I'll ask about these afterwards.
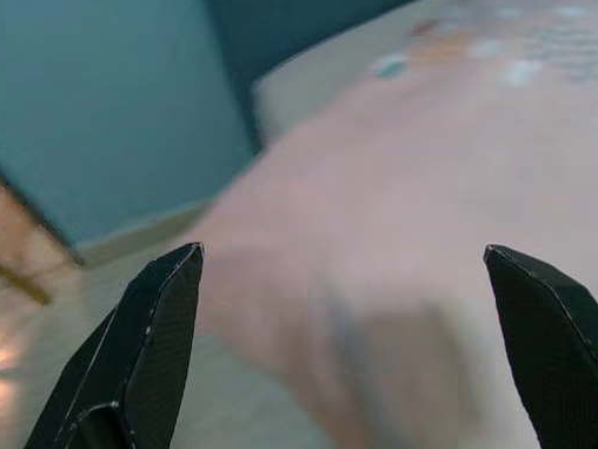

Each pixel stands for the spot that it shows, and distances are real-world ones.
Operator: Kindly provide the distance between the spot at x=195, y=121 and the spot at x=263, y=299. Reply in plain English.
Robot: Close to 642 mm.
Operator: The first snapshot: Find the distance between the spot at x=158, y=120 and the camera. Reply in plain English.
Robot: The spot at x=158, y=120 sits about 846 mm away.
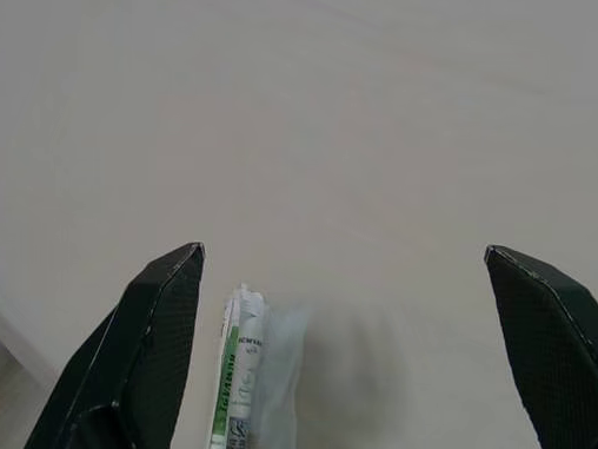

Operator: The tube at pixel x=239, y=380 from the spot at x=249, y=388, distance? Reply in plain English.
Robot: approx 7 mm
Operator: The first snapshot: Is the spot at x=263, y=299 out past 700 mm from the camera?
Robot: no
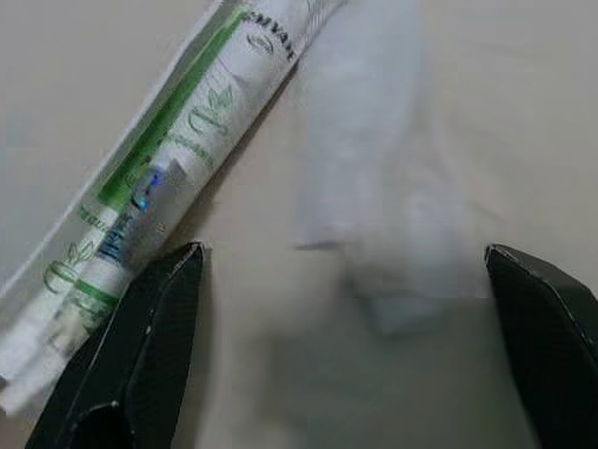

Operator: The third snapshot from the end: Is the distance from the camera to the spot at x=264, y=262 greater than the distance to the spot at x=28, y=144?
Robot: no
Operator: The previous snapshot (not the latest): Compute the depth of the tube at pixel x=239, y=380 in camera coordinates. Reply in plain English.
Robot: About 308 mm.
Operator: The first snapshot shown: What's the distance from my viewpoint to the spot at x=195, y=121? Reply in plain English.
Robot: 864 mm.
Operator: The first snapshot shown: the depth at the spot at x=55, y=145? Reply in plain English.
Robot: That's 837 mm.
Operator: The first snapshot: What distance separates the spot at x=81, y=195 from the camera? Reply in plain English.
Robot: 905 mm, roughly.
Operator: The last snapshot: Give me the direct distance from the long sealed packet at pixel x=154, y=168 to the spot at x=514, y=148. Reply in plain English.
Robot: About 84 mm.
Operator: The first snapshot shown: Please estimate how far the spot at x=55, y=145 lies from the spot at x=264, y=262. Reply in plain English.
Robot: ~688 mm
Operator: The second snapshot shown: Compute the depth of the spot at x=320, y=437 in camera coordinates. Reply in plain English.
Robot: 301 mm.
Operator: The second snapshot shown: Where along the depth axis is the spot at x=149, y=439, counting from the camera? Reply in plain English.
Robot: I'd estimate 77 mm.
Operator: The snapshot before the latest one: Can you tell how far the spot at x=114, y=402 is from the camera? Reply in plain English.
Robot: It's roughly 67 mm from the lens.
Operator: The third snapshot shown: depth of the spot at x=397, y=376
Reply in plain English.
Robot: I'd say 105 mm.
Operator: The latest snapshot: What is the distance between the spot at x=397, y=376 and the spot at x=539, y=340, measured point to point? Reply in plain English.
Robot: Looks like 32 mm.
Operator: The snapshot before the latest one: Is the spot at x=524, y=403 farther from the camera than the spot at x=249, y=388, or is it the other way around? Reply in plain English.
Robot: The spot at x=249, y=388 is farther.
